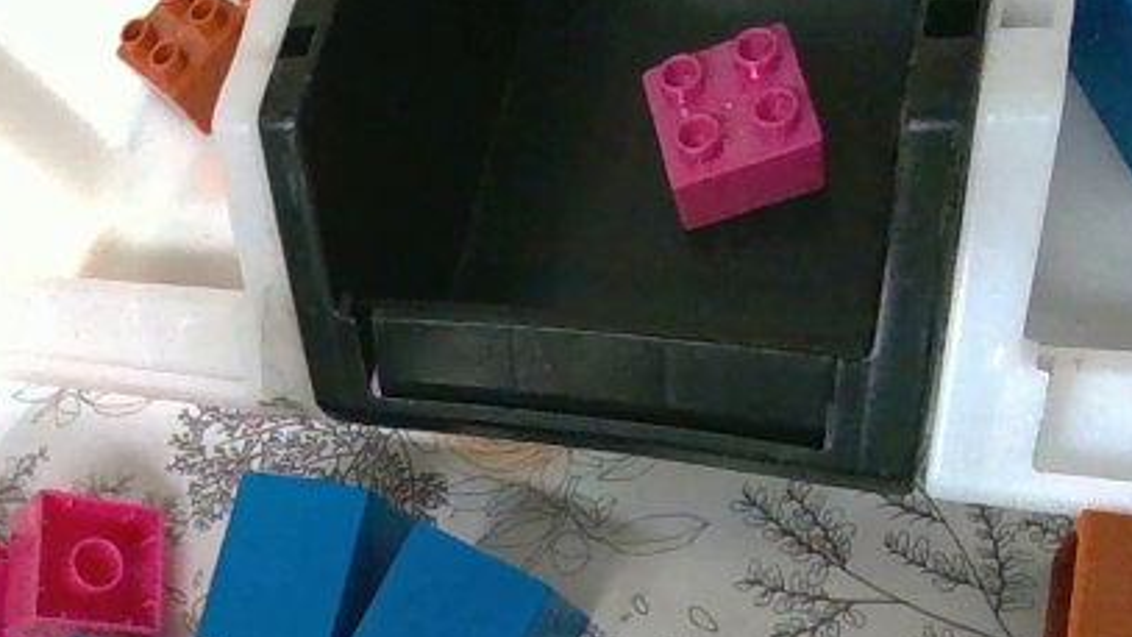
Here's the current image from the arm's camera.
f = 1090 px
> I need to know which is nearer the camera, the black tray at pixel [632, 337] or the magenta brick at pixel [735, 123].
The black tray.
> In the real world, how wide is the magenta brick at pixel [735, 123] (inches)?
Roughly 1.2 inches.
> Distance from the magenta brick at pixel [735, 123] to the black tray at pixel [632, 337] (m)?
Roughly 0.065 metres.
